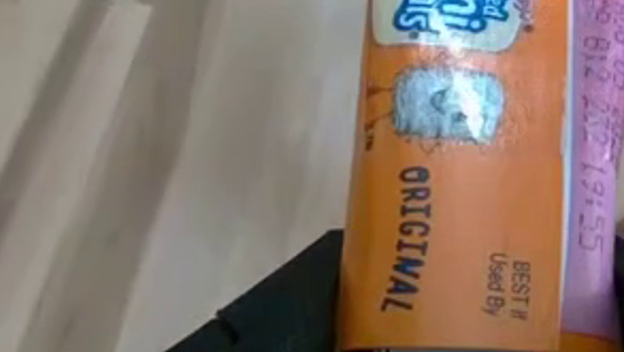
the spot at (514, 233) depth (from camera): 8.1 centimetres.
which farther the spot at (99, 139) or the spot at (369, 299): The spot at (99, 139).
extra depth of the spot at (84, 154) over the spot at (578, 58): 31.2 centimetres.
farther from viewpoint the spot at (514, 329) vs the spot at (75, 229): The spot at (75, 229).
